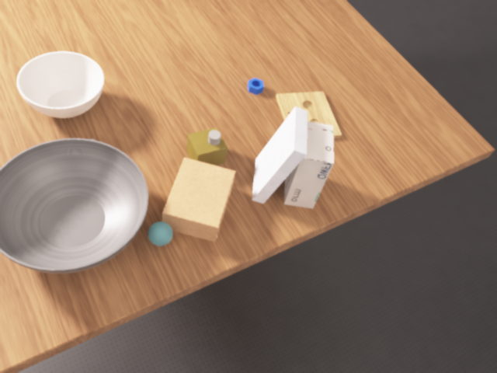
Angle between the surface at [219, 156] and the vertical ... 0°
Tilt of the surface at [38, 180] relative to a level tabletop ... 35°
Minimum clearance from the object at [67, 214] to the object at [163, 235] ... 2.1 cm
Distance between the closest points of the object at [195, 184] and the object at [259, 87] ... 25.9 cm
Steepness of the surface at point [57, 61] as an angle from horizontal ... 72°
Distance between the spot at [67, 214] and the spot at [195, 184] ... 22.5 cm
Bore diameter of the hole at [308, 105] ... 2.7 cm
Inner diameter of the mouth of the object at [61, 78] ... 15.1 cm
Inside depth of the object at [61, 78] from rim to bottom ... 6.4 cm
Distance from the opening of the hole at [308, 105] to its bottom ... 0.8 cm
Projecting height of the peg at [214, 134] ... 1.8 cm
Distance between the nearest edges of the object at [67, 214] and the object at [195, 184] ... 2.7 cm
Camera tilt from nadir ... 36°
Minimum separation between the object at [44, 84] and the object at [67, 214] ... 7.6 cm
